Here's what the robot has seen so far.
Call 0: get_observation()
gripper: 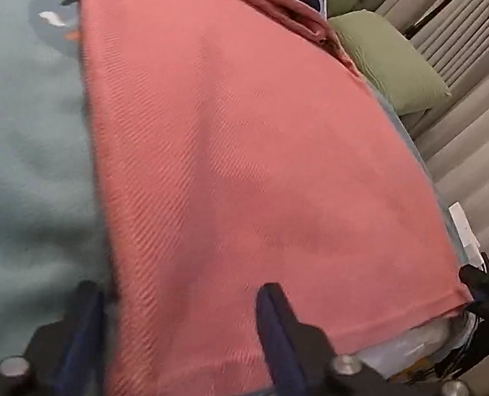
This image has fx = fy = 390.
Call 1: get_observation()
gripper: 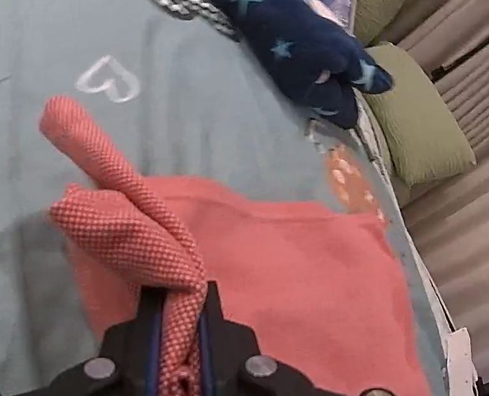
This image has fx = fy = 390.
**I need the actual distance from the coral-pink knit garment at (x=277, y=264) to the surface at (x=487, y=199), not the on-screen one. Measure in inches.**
48.8 in.

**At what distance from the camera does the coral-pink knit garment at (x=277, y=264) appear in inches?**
9.9 in.

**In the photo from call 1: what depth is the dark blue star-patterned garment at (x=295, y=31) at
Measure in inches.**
15.6 in.

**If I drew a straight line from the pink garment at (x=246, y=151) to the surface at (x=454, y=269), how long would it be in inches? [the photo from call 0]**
11.0 in.

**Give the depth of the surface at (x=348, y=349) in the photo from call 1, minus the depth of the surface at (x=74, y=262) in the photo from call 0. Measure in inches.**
5.9 in.

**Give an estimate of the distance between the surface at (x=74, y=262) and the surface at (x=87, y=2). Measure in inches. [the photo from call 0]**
5.6 in.

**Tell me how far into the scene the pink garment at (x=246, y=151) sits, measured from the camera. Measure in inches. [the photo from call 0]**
7.3 in.

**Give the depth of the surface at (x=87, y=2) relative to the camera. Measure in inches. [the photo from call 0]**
6.8 in.

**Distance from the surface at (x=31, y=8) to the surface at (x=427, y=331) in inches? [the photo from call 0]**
13.7 in.

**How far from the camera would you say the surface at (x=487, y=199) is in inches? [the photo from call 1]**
45.9 in.

